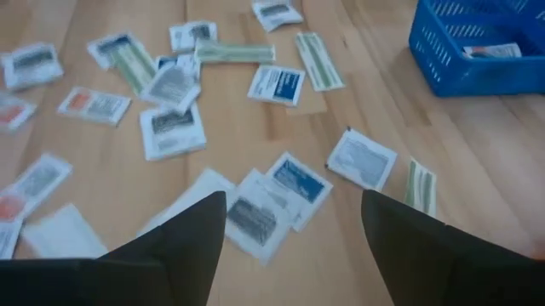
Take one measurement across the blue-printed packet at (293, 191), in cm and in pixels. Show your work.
Real size ≈ 5.1 cm
Edges: (267, 171), (317, 210)
Size in the image = √((317 − 267)² + (210 − 171)²) = 63 px
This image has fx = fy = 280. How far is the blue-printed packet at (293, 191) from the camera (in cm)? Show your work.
Depth = focal length × real size / size in the image = 280 × 5.1 / 63 = 22.7 cm
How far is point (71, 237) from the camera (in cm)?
19.7
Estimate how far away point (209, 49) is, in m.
0.305
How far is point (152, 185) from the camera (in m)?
0.221
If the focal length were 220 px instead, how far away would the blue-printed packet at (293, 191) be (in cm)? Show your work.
Depth = focal length × real size / size in the image = 220 × 5.1 / 63 = 17.8 cm
